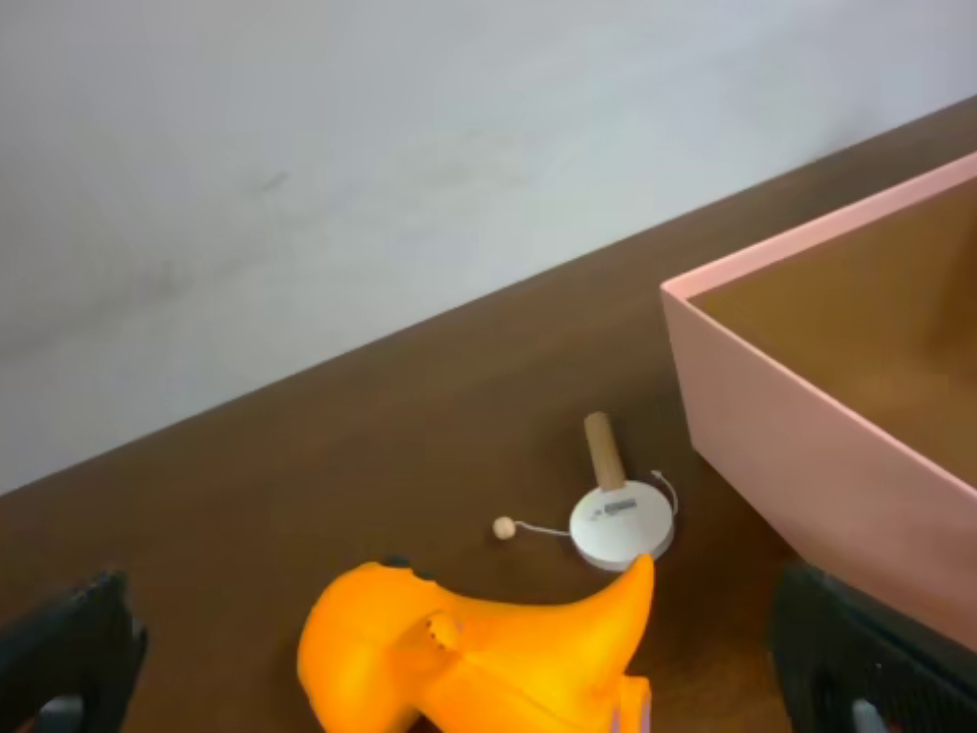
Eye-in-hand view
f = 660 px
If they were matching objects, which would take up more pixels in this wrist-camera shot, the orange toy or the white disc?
The orange toy.
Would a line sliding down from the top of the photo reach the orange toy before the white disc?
No.
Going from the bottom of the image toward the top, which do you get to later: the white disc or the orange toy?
The white disc.
